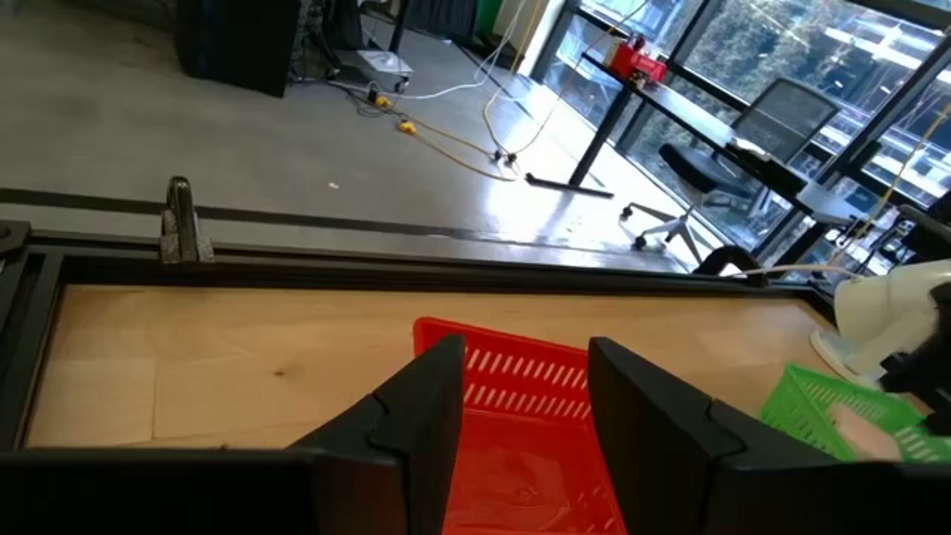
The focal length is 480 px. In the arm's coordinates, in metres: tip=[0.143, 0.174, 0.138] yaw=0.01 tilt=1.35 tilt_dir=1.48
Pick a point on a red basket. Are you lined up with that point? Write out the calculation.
Red basket: pixel (520, 401)
Spot straight below the gripper: below the picture
Offset right in the picture: about 0.078 m
Offset up in the picture: about 0.123 m
Picture right, in the arm's axes = (cos(yaw), sin(yaw)) = (cos(0.01), sin(0.01)) = (1.000, 0.010)
Picture up, in the arm's axes = (-sin(yaw), cos(yaw)) = (-0.010, 1.000)
Move = offset right * picture right + offset up * picture up = 0.078 * (1.000, 0.010) + 0.123 * (-0.010, 1.000) = (0.077, 0.124) m
New position = tip + move = (0.143, 0.174) + (0.077, 0.124) = (0.220, 0.298) m
Distance to move = sqrt(0.077^2 + 0.124^2) = 0.146 m
Lined up (within 0.02 m)? 0.146 >= 0.02, so no
